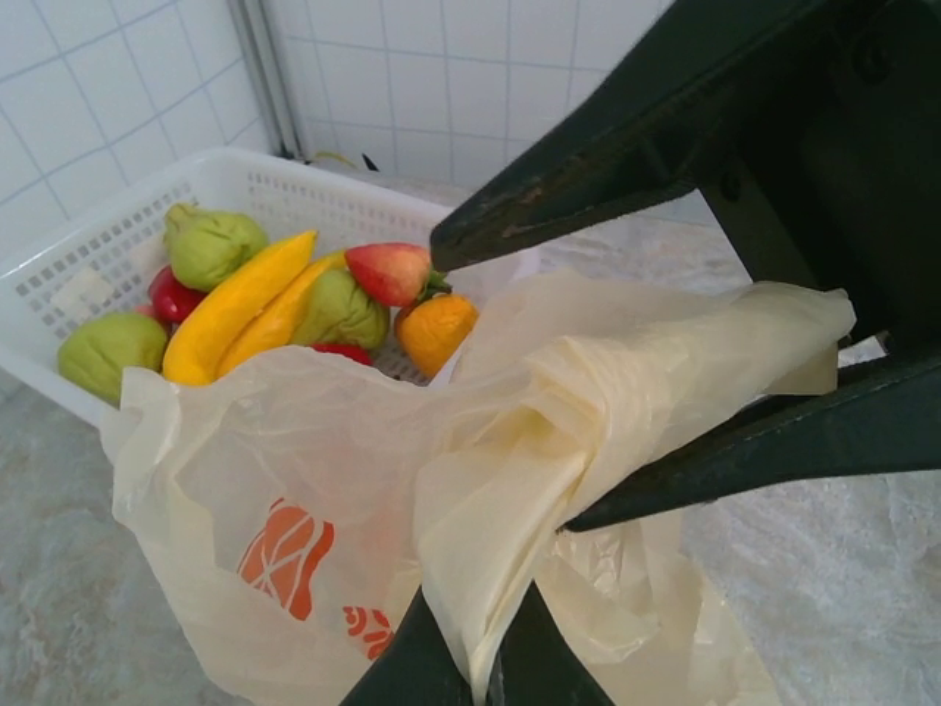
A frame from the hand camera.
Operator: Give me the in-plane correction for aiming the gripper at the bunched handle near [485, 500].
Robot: 1 mm right / 14 mm up.
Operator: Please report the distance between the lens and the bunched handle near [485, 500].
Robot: 87 mm.
